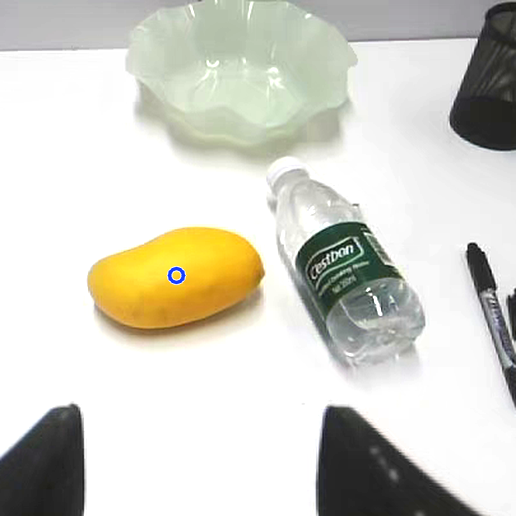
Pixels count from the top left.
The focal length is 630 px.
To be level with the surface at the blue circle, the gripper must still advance 0.28 meters.
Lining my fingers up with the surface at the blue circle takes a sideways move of 0.01 meters to the left.
